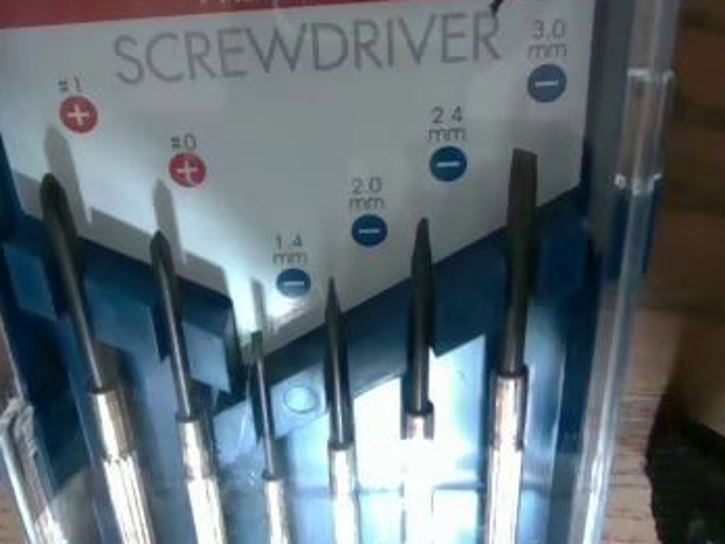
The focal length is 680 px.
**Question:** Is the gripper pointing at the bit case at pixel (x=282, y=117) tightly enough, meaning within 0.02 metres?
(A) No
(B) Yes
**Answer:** A

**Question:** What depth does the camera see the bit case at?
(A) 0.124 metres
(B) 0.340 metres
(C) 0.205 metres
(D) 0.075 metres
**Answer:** D

